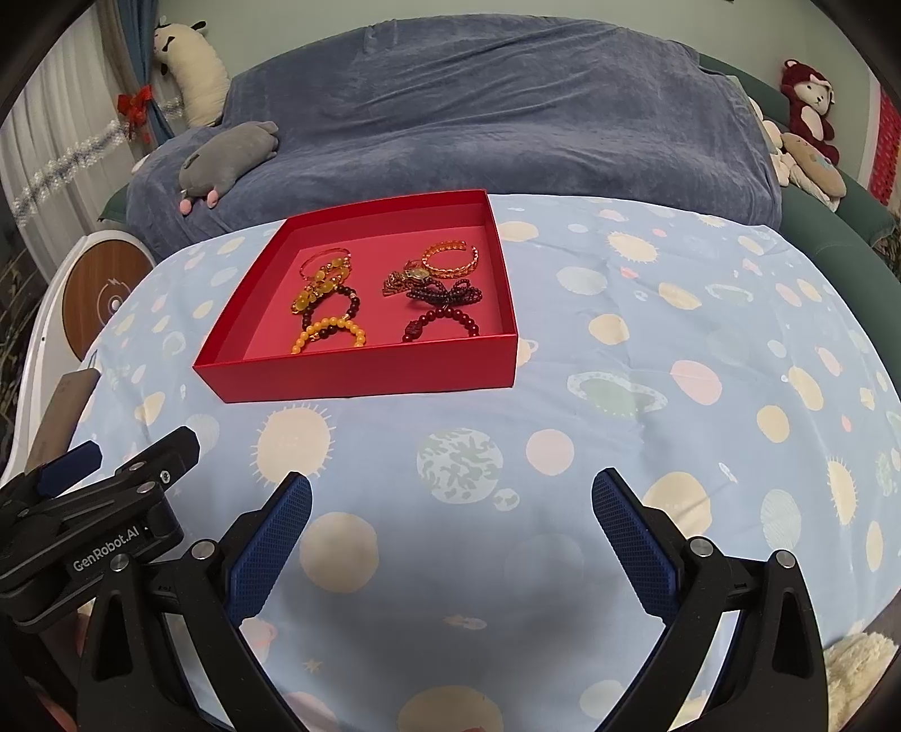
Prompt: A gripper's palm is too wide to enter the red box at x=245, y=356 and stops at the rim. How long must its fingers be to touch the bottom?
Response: ~4.7 centimeters

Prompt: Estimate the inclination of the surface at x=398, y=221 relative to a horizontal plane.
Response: ~85°

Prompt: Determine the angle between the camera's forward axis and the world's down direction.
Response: ~41°

